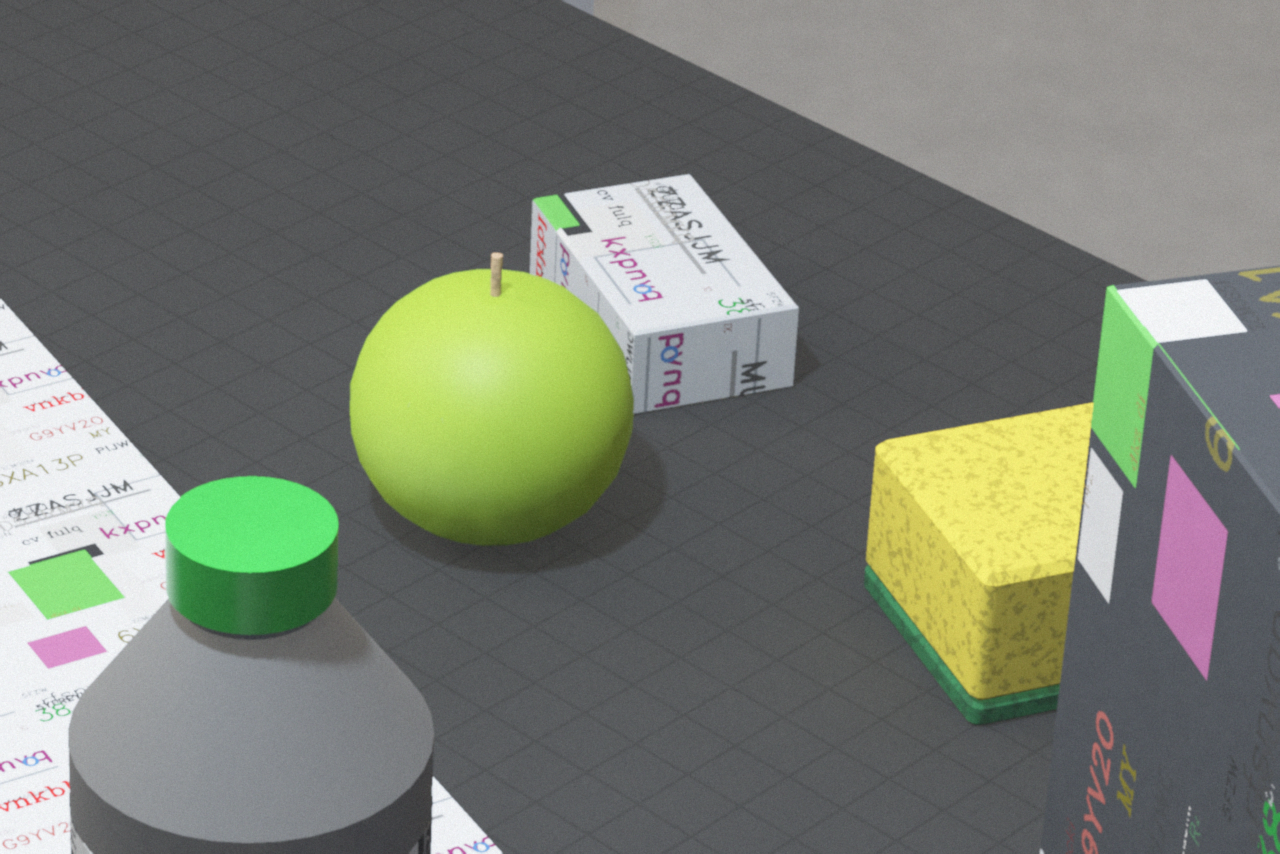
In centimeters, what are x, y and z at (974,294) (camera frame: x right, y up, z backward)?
(8.5, 3.4, -114.6)

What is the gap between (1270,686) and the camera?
755 mm

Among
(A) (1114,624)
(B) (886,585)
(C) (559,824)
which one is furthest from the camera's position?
(B) (886,585)

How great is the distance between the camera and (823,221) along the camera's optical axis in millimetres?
1175

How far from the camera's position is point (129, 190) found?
46.12 inches

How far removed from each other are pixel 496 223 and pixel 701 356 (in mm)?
100

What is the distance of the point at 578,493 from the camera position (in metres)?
1.017

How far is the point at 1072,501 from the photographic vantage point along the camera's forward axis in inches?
39.10

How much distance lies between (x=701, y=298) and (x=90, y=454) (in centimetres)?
15.2

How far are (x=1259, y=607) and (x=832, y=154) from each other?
0.465 meters

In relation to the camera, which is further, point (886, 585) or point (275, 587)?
point (886, 585)

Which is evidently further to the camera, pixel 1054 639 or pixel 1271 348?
pixel 1054 639

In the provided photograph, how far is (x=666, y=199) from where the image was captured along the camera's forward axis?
3.713 feet

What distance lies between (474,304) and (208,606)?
0.251 metres

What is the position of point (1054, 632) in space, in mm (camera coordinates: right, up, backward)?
(90, -45, -981)

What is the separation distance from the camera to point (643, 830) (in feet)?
3.118

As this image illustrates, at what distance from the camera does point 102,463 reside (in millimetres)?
1060

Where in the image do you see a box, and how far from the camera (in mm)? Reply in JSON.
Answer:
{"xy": [670, 289], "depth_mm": 1094}
